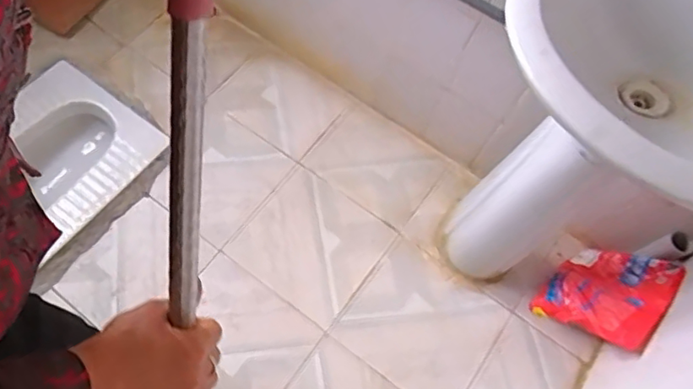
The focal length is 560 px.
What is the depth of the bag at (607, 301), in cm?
116.2
